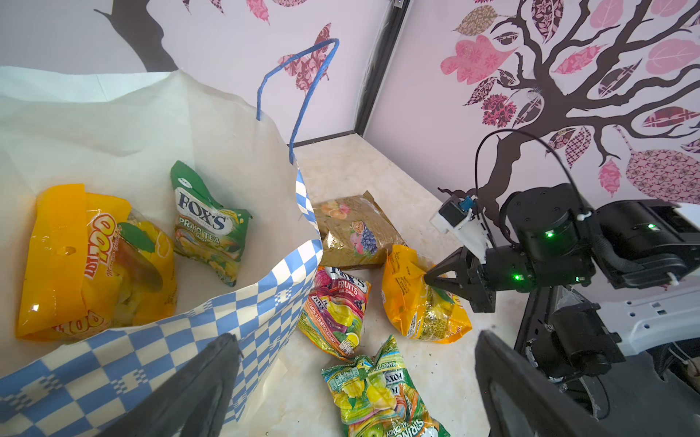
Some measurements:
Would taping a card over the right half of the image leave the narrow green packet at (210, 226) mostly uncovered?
yes
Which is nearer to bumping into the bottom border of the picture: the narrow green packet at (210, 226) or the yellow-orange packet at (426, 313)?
the yellow-orange packet
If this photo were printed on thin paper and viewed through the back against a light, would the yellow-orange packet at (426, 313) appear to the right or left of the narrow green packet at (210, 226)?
left
